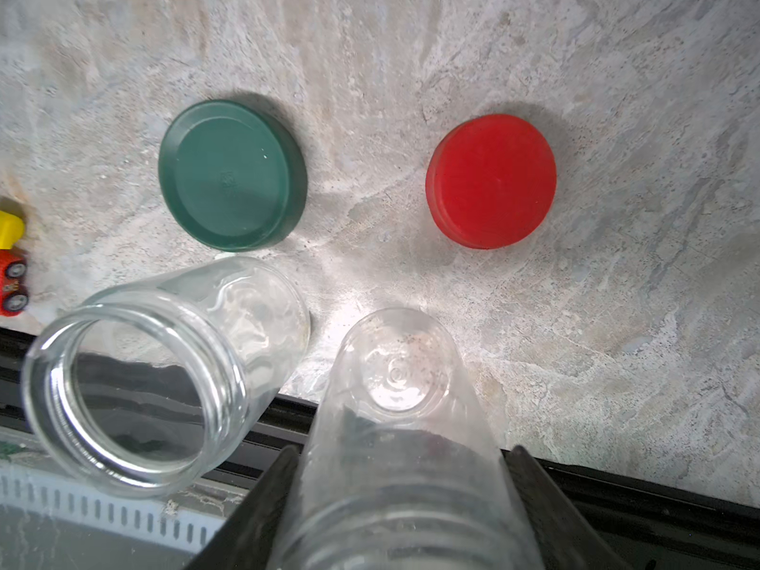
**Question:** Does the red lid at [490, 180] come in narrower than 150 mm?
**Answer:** Yes

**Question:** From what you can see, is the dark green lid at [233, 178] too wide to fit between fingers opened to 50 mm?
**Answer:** Yes

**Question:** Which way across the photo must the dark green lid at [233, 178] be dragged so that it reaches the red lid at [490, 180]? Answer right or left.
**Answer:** Right

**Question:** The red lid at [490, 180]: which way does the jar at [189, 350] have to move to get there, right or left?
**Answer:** Right

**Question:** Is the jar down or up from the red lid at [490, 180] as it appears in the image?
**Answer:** Down

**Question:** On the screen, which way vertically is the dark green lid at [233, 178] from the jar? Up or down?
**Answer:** Up

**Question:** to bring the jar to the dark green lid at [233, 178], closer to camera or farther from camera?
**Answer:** Farther

